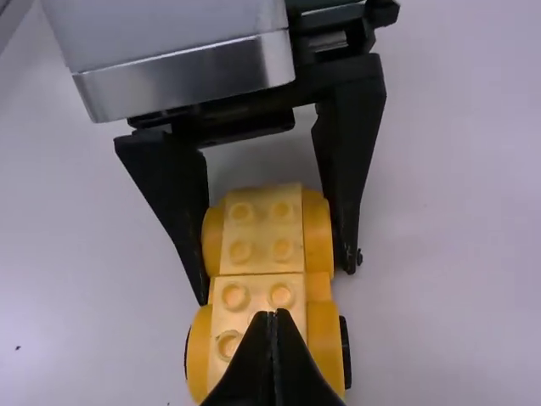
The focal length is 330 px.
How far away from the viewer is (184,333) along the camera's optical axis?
0.152 m

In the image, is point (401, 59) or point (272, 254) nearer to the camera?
point (272, 254)

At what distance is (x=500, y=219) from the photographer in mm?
161

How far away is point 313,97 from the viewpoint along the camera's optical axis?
0.116m

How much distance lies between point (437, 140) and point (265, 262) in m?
0.131

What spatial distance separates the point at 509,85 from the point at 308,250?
0.176 metres

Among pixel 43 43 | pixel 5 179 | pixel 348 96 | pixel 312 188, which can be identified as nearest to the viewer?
pixel 348 96

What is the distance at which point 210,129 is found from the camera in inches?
5.74

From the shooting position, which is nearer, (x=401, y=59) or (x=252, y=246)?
(x=252, y=246)

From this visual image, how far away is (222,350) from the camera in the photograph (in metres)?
0.112

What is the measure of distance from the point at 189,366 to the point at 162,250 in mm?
75

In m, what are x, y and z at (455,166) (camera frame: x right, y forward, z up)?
(0.100, 0.179, 0.020)

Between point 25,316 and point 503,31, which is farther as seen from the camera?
point 503,31

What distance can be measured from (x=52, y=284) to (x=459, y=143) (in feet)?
0.772

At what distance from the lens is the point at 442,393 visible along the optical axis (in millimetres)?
127

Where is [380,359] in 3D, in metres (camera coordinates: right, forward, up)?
(0.046, 0.136, -0.065)

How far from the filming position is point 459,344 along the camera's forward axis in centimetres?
13.5

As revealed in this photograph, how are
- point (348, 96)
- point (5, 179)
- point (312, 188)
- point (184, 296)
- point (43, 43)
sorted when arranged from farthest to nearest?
point (43, 43), point (5, 179), point (312, 188), point (184, 296), point (348, 96)

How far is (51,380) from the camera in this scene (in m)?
0.149

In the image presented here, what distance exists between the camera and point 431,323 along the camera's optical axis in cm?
14.1

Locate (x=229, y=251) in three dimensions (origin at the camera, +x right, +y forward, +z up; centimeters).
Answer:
(-1.5, 12.7, -1.9)

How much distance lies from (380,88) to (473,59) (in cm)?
15.9

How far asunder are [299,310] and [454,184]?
11.5 cm
